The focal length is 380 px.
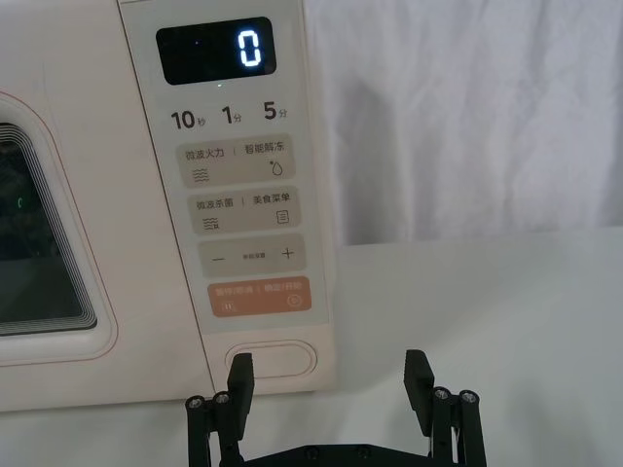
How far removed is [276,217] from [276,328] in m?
0.071

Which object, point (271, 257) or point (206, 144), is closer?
point (206, 144)

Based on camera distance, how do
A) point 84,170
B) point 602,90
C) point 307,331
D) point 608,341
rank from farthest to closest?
1. point 602,90
2. point 608,341
3. point 307,331
4. point 84,170

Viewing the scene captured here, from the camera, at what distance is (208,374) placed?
0.801ft

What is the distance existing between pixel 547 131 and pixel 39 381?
1.942 ft

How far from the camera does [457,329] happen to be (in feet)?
1.042

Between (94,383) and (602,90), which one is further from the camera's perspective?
(602,90)

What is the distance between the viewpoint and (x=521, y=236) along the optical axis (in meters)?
0.466

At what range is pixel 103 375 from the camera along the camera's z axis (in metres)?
0.246

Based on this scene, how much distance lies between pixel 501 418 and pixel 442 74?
1.302ft

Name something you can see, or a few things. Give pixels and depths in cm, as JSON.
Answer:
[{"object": "wide pill-shaped button", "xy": [272, 359], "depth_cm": 23.9}]

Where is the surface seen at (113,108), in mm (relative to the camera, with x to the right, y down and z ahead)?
(-95, -61, 183)

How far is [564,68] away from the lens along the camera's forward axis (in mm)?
465

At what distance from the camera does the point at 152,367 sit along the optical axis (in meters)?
0.243

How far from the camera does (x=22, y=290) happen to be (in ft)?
0.751

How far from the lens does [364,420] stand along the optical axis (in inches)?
9.57

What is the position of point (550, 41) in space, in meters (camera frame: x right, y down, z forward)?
(0.288, -0.233, 0.455)

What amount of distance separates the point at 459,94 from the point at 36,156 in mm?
458
